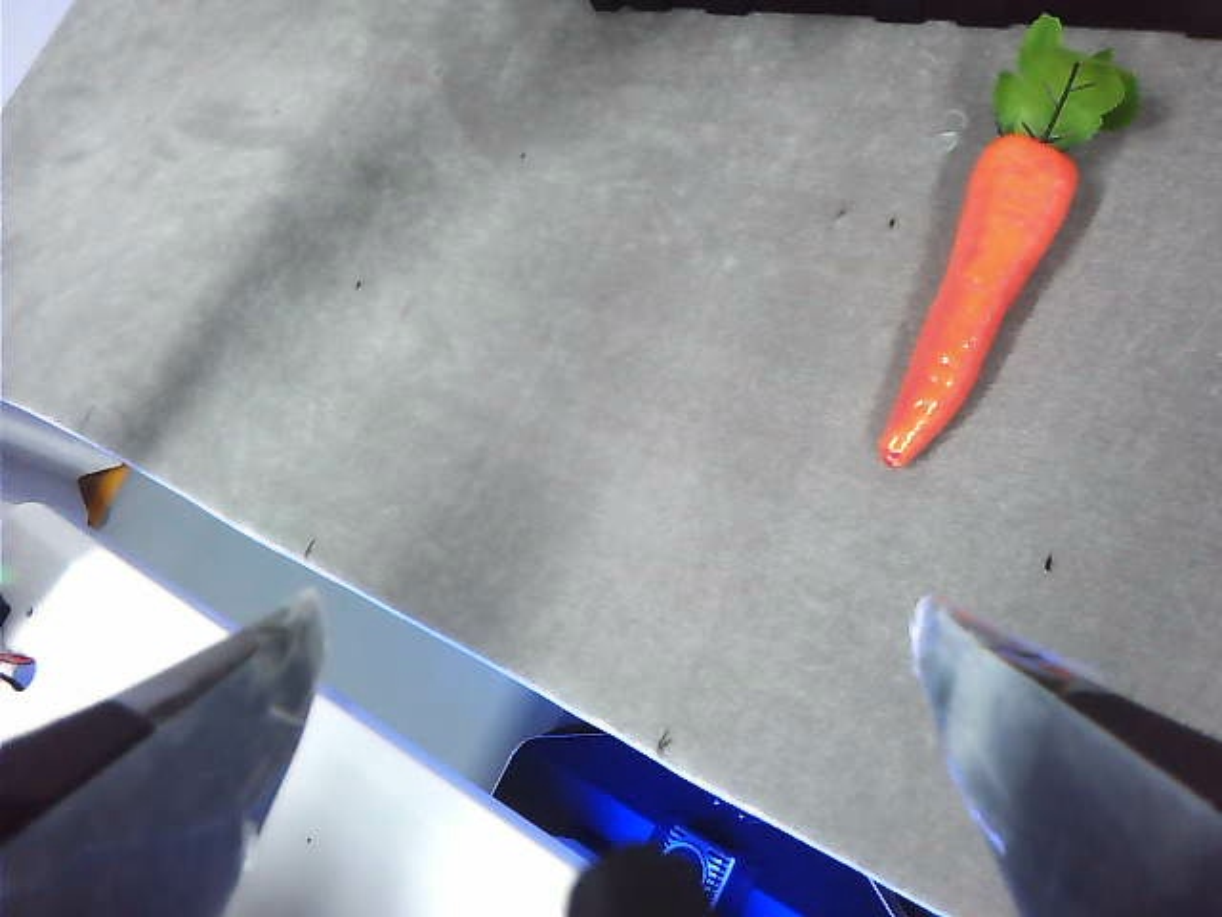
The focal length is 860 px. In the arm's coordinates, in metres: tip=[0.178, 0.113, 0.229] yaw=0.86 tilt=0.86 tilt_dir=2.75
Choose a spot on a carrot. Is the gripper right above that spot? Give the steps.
Carrot: at (1024, 182)
Where the gripper would land: (822, 760)
Offset right in the picture: about 0.101 m
Offset up in the picture: about 0.204 m
Picture right, in the arm's axes = (cos(yaw), sin(yaw)) = (cos(0.86), sin(0.86)) = (0.652, 0.758)
Picture up, in the arm's axes = (-sin(yaw), cos(yaw)) = (-0.758, 0.652)
Move = offset right * picture right + offset up * picture up = 0.101 * (0.652, 0.758) + 0.204 * (-0.758, 0.652) = (-0.089, 0.210) m
New position = tip + move = (0.178, 0.113) + (-0.089, 0.210) = (0.089, 0.323) m
Length of the move = sqrt((-0.089)^2 + 0.210^2) = 0.228 m
Lined up (within 0.02 m)? 0.228 >= 0.02, so no
